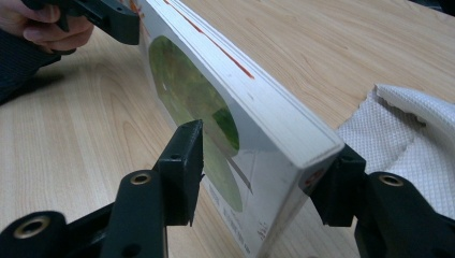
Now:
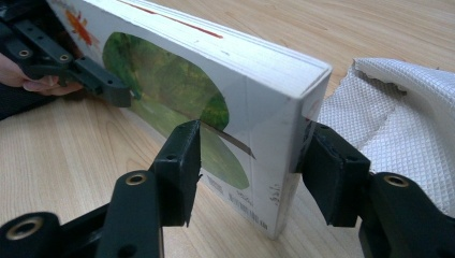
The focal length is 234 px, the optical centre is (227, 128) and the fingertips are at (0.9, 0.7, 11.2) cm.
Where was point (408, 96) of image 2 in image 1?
[427, 128]
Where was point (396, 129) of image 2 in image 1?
[414, 161]
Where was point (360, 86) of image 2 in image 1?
[378, 112]
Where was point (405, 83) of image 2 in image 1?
[425, 115]
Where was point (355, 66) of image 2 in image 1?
[376, 91]
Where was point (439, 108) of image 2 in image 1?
out of view
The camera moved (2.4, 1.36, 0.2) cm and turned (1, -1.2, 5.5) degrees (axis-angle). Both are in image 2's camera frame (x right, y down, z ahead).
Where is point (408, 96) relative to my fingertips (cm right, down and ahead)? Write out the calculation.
In image 1: (427, 128)
Lens distortion: small
Without the rotation = (427, 128) rotated by (-1, 1.2, -5.5) degrees = (435, 112)
Parallax in x = 435 - 408 = 27 px
Pixels from centre = 435 - 227 = 208 px
Depth = (focal length × move right - pixels from centre × move ahead) / parallax = (234 × 2.4 - 208 × 0.2) / 27 = (561.6 - 41.6) / 27 = 520 / 27 = 19.3 cm
Right of the camera ≈ 15.1 cm
Down from the camera ≈ -2.7 cm
From the fingertips = (right, down, depth) - fingertips = (15.1, -2.7, 19.3) - (0.9, 0.7, 11.2) = (14.2, -3.4, 8.1) cm
Between the fingers? no
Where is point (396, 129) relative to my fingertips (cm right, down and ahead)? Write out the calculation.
In image 1: (414, 161)
Lens distortion: small
Without the rotation = (414, 161) rotated by (-1, 1.2, -5.5) degrees = (425, 147)
Parallax in x = 425 - 396 = 29 px
Pixels from centre = 425 - 227 = 198 px
Depth = (focal length × move right - pixels from centre × move ahead) / parallax = (234 × 2.4 - 198 × 0.2) / 29 = (561.6 - 39.6) / 29 = 522 / 29 = 18.0 cm
Right of the camera ≈ 13.2 cm
Down from the camera ≈ 0.1 cm
From the fingertips = (right, down, depth) - fingertips = (13.2, 0.1, 18.0) - (0.9, 0.7, 11.2) = (12.3, -0.6, 6.8) cm
Between the fingers? no
